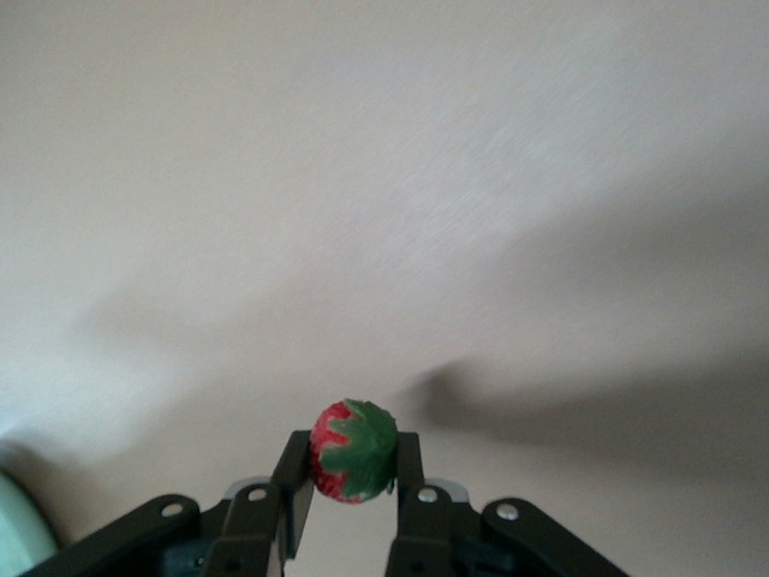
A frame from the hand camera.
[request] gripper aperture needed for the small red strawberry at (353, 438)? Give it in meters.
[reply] I'd put it at 0.026 m.
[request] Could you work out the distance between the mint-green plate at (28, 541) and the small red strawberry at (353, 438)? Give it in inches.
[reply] My estimate is 13.3 in.
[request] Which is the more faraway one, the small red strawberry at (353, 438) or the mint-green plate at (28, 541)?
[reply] The mint-green plate is the more distant one.
